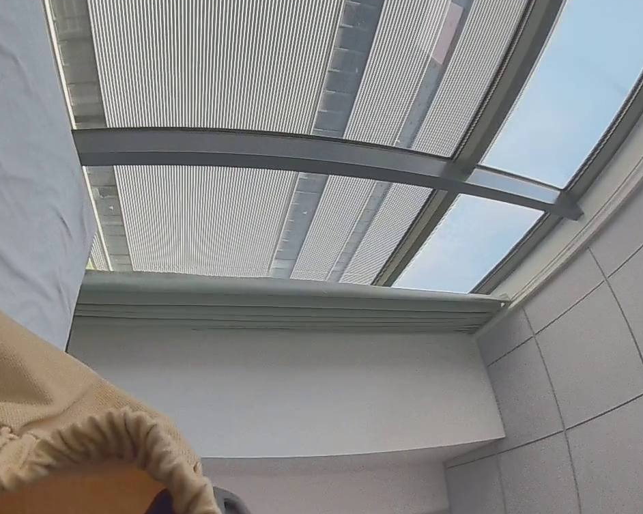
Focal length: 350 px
What depth does the camera see the surface at (264,413) at in feet? A rough figure will do. about 6 ft
Say which is nearer to the lens: the surface at (54,236) or the surface at (125,351). the surface at (54,236)
Tell which is farther away: the surface at (421,364) or the surface at (395,79). the surface at (421,364)
Compute the norm of the vector from the surface at (421,364) to the surface at (327,460). In feet, please. A rough figure will do. about 3 ft
Find the distance between the surface at (125,351) and the surface at (54,236). In feet, please. A rough figure will do. about 4 ft
Depth of the surface at (327,460) from the viewer in feet? A rough figure will do. about 6 ft
